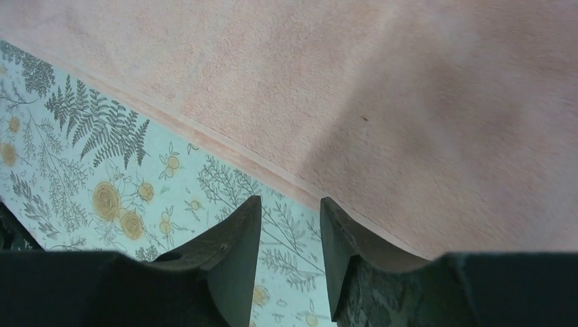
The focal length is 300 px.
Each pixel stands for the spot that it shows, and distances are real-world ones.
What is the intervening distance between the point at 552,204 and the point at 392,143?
91 mm

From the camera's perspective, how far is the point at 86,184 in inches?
12.04

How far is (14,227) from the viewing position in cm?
36.1

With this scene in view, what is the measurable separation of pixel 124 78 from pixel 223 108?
115mm

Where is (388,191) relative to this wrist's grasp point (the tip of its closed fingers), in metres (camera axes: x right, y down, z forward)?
(0.064, -0.001, 0.044)

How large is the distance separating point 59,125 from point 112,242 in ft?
0.468

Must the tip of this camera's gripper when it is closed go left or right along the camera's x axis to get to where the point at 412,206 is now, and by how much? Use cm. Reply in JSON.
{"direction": "right", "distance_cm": 7.8}

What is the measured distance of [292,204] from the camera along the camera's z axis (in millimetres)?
220

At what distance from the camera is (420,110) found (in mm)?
184

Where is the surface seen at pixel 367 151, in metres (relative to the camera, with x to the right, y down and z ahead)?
(0.051, -0.010, 0.197)

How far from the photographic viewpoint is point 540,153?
0.162 metres

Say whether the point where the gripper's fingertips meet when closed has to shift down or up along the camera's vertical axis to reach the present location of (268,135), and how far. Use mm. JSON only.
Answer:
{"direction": "up", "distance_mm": 41}

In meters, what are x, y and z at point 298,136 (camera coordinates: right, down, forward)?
(0.005, -0.022, 0.215)

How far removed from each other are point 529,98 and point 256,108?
6.76 inches

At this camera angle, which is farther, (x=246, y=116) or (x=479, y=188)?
(x=246, y=116)

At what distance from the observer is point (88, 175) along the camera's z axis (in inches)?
11.98

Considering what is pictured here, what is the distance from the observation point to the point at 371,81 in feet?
0.636

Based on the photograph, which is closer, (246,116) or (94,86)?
(246,116)

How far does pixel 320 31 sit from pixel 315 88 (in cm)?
3.9

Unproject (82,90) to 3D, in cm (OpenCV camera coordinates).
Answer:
(-21.5, -7.9, 30.0)

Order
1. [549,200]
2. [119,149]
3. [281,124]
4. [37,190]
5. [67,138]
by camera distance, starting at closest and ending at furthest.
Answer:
[549,200] → [281,124] → [119,149] → [67,138] → [37,190]

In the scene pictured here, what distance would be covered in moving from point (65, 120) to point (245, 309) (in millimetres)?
328

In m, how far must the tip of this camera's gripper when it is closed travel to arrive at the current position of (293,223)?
0.075

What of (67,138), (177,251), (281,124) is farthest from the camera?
(67,138)

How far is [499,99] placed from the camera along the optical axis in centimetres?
16.8

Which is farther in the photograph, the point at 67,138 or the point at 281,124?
the point at 67,138

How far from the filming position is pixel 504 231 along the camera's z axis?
17.0cm
